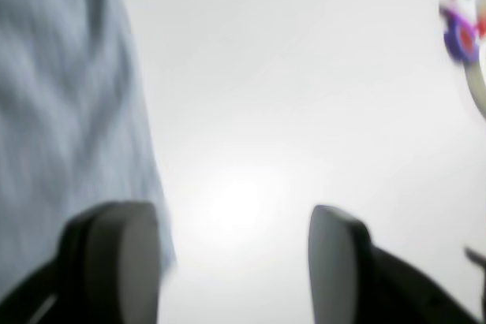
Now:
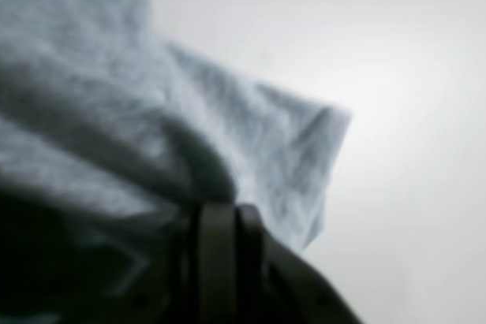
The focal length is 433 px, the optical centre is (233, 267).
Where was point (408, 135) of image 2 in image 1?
[246, 161]
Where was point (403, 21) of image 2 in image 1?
[220, 83]
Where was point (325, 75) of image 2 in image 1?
[166, 119]
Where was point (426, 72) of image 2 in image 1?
[248, 117]
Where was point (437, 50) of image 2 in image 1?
[252, 103]
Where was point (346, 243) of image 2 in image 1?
[216, 247]
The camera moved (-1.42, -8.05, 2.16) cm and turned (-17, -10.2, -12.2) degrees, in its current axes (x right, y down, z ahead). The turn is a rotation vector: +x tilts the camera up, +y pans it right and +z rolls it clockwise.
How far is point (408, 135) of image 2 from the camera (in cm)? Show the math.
Same point in image 1: (246, 161)
Lens distortion: small
Without the rotation = (246, 161) rotated by (17, 10.2, 12.2) degrees = (372, 20)
Parallax in y = 20 - 135 = -115 px
Pixels from centre = 20 - 267 = -247 px
Depth = (focal length × move down - pixels from centre × move ahead) / parallax = (433 × (-8.05) - (-247) × 2.16) / (-115) = (-3485.65 - (-533.52)) / (-115) = -2952.13 / (-115) = 25.7 cm
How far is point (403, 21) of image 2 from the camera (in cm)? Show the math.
Same point in image 1: (220, 83)
Lens distortion: small
Without the rotation = (220, 83) rotated by (17, 10.2, 12.2) degrees = (367, -91)
Parallax in y = -91 - 21 = -112 px
Pixels from centre = -91 - 267 = -358 px
Depth = (focal length × move down - pixels from centre × move ahead) / parallax = (433 × (-8.05) - (-358) × 2.16) / (-112) = (-3485.65 - (-773.28)) / (-112) = -2712.37 / (-112) = 24.2 cm
